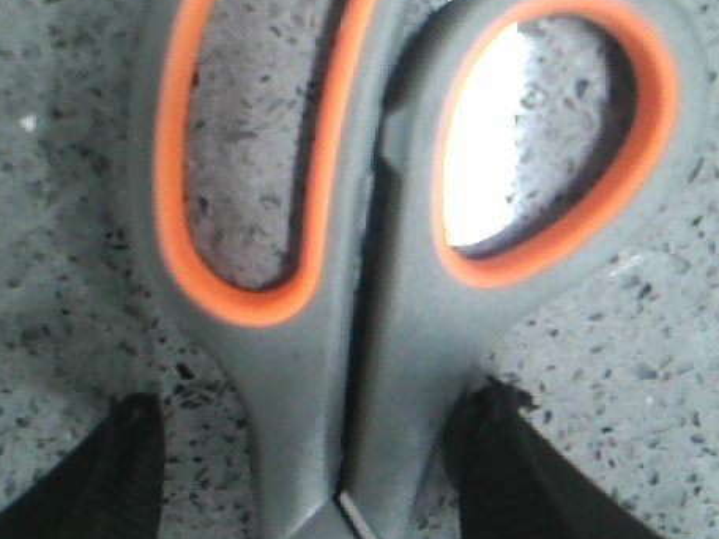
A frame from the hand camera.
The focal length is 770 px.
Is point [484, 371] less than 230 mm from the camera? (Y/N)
Y

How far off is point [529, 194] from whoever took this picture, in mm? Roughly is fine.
122 mm

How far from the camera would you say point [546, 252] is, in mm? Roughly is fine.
115 mm

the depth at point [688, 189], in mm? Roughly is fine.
123 mm

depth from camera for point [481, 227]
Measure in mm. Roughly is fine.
122 mm

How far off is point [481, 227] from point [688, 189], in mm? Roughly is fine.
32 mm

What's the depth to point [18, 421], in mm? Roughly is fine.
122 mm

